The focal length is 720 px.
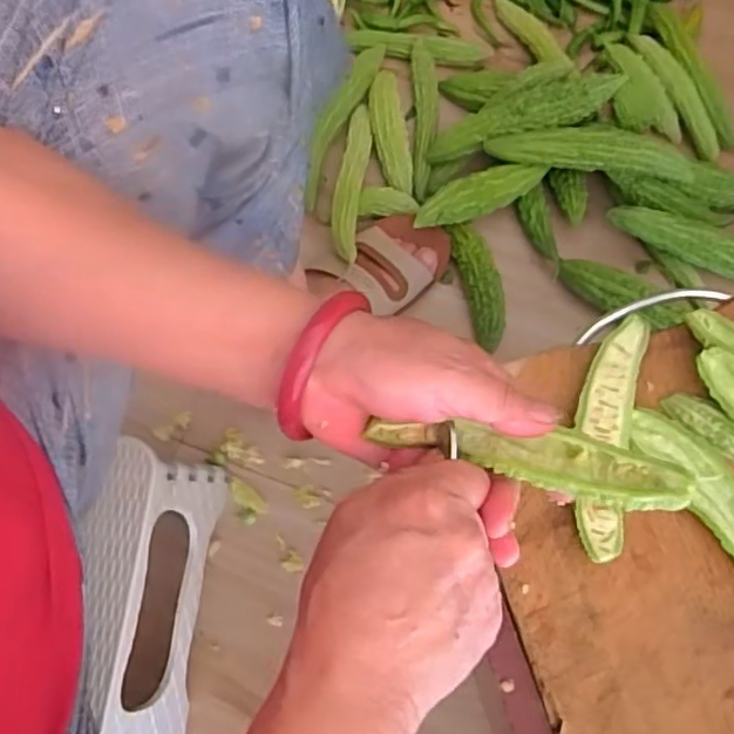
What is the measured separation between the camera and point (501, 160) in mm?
697

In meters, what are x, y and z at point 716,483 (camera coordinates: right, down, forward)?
(0.202, 0.067, 0.415)

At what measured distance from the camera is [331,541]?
0.291m

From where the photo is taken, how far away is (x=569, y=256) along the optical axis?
719mm

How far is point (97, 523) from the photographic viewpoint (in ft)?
1.578

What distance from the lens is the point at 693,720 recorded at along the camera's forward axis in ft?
1.295

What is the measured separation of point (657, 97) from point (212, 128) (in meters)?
0.535

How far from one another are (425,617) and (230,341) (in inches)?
5.58

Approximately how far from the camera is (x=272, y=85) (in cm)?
39.1

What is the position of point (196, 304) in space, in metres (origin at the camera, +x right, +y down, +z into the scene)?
(-0.075, -0.027, 0.315)

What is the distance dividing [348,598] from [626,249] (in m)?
0.551

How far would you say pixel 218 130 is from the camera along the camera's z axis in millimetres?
376

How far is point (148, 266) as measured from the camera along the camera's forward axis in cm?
31.2

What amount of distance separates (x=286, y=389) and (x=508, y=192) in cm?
45.0

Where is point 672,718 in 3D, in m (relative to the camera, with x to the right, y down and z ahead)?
(0.168, 0.193, 0.395)

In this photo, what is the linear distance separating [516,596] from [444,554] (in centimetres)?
15.5

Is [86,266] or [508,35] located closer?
[86,266]

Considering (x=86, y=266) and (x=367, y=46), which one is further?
(x=367, y=46)

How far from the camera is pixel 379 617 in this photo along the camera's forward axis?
0.896ft

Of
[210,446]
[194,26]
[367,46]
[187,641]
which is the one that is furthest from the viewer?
[367,46]

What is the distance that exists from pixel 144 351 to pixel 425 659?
0.588 ft

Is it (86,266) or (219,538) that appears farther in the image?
(219,538)

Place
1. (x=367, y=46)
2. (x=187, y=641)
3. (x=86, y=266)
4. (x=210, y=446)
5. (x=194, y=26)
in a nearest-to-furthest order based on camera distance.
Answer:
(x=86, y=266)
(x=194, y=26)
(x=187, y=641)
(x=210, y=446)
(x=367, y=46)
